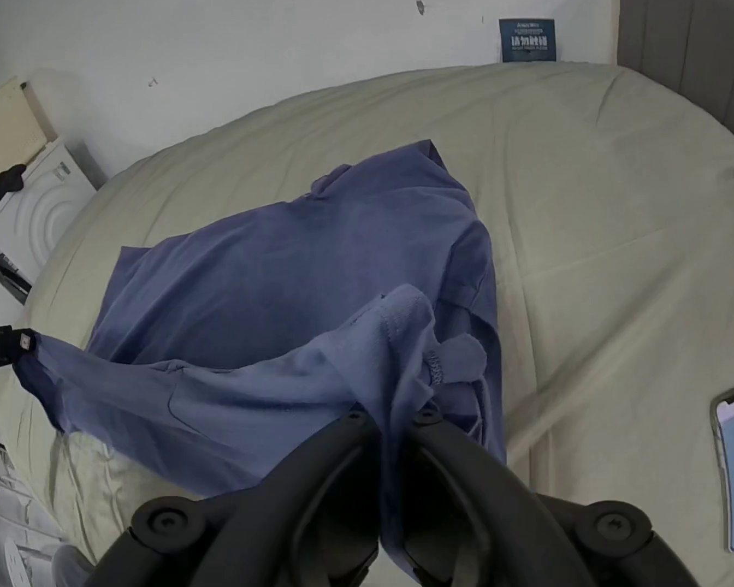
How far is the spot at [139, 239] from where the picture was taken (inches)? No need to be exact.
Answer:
About 21 in.
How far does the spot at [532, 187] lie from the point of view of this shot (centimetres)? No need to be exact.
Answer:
About 32 cm.
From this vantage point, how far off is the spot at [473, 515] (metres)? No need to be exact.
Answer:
About 0.05 m.
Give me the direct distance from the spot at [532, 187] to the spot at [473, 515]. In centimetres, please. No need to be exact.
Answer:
About 36 cm.
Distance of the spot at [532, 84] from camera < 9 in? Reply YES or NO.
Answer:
NO.
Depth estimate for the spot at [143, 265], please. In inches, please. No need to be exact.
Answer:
About 17 in.
